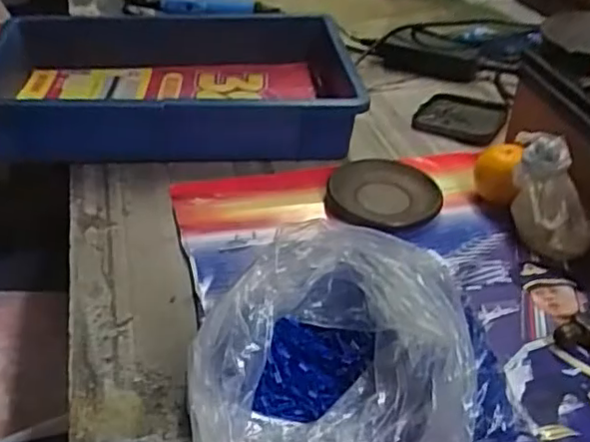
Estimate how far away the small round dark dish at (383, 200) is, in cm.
65.4
